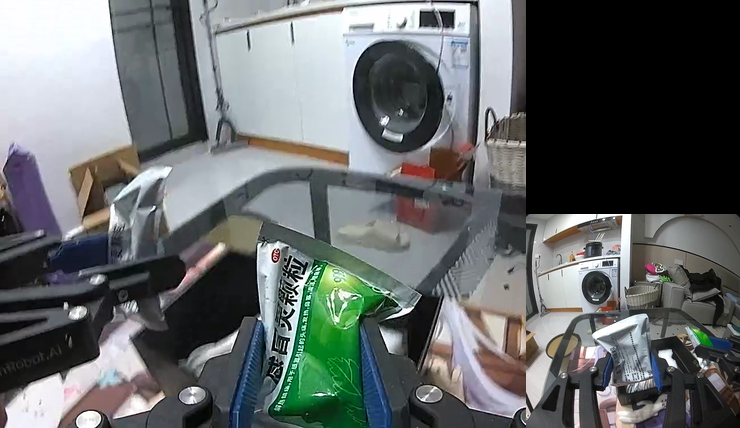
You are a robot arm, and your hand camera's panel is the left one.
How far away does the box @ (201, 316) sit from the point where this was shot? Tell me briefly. About 26.7 cm.
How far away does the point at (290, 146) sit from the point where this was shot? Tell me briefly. About 216.3 cm.
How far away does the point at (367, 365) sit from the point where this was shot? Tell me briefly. About 9.3 cm.
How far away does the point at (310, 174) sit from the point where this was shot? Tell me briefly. About 65.9 cm.
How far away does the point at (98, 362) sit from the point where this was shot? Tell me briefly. About 29.4 cm.
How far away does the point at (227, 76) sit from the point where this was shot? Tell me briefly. About 235.0 cm.
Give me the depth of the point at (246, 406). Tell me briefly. 8.5 cm or so.
